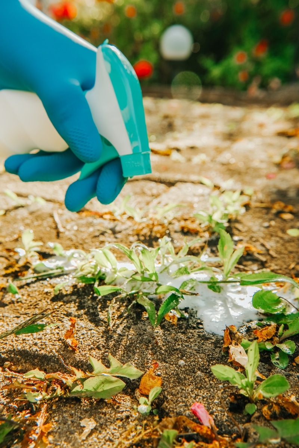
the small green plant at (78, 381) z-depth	37.9 cm.
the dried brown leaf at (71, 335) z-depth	42.3 cm.
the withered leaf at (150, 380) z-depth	38.2 cm.
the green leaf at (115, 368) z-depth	37.9 cm.
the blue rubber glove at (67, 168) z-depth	45.3 cm.
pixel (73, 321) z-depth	43.6 cm.
